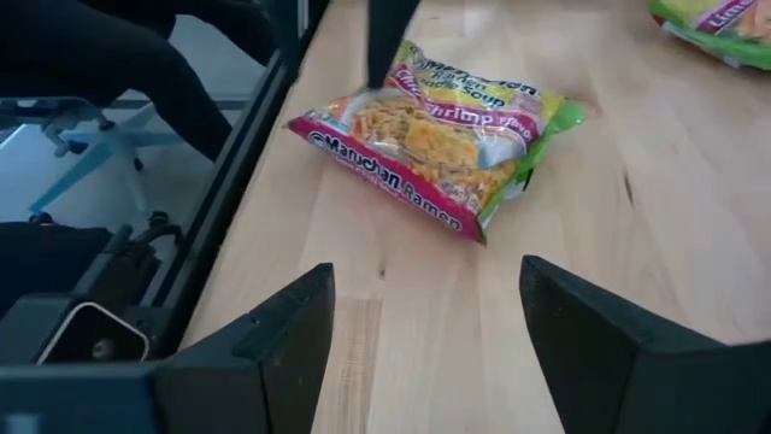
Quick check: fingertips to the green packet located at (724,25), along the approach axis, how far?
About 21.8 centimetres along the axis.
